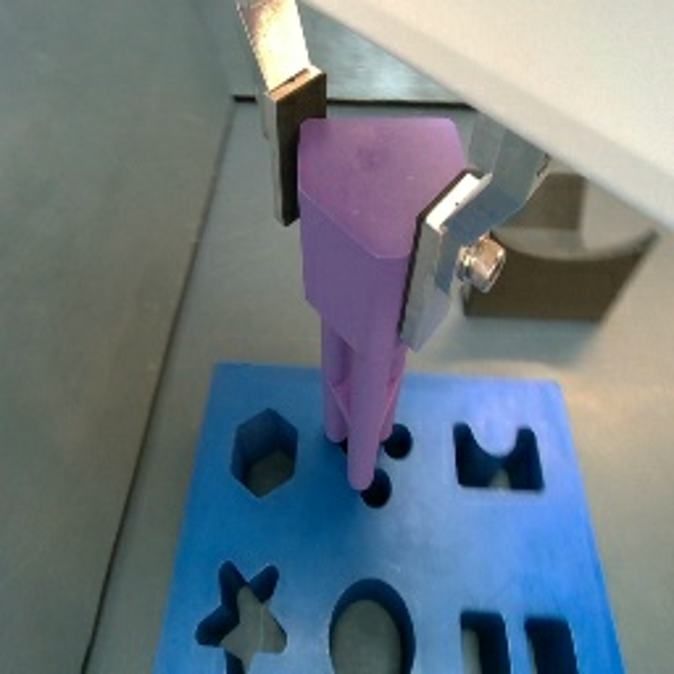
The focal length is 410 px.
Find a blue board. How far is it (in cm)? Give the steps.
Pixel: (446, 551)
Opposite edges: (185, 519), (588, 519)
Apparent size = 588 - 185 = 403 px
Actual size ~ 22.6 cm
Depth = focal length * actual size / apparent size = 410 * 22.6 / 403 = 23.0 cm
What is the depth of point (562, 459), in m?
0.24
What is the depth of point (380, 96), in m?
0.48
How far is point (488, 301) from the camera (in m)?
0.34
